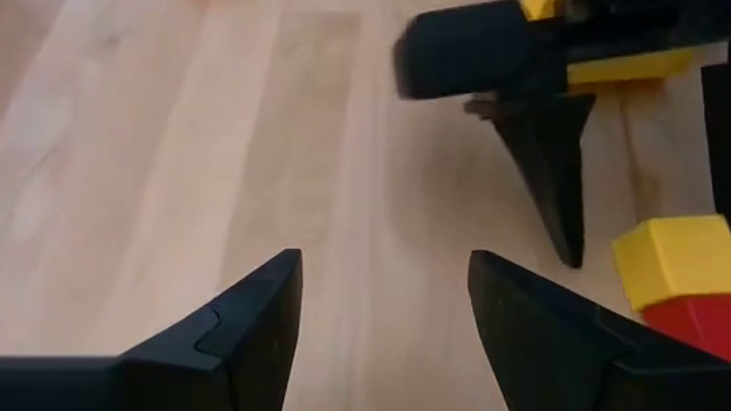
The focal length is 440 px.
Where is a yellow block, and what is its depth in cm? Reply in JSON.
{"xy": [676, 254], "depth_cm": 16.2}
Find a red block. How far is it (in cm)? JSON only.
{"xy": [722, 323], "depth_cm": 15.3}
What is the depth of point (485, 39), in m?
0.135
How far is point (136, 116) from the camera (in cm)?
23.4
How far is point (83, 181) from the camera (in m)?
0.218
